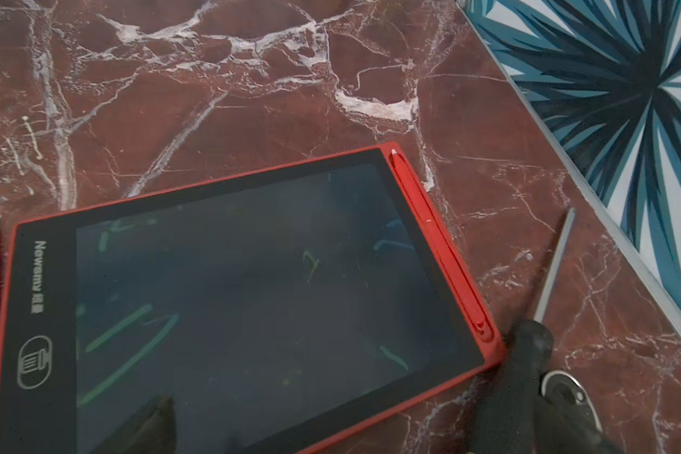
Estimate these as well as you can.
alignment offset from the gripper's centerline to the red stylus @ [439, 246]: 5.0 cm to the right, 3.0 cm down
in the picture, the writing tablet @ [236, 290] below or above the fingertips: above
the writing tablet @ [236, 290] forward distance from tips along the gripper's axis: 8.6 cm
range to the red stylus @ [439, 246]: 21.8 cm
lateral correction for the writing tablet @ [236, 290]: left
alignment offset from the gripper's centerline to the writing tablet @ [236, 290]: 6.1 cm to the left, 3.1 cm down
